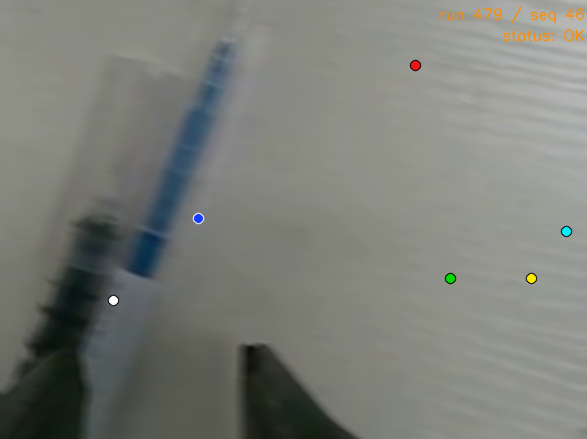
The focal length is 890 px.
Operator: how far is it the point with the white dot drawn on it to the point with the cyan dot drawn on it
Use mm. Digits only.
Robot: 85
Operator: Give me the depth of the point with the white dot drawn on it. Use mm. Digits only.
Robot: 172
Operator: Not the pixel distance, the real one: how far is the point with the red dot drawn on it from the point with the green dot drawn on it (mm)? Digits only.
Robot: 39
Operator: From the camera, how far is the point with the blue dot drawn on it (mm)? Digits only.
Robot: 170
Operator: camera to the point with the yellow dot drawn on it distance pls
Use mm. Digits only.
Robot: 164
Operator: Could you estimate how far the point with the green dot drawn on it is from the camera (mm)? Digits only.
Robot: 165
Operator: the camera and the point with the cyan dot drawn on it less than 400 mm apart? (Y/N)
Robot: Y
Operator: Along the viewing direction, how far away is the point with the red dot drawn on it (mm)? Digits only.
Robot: 165
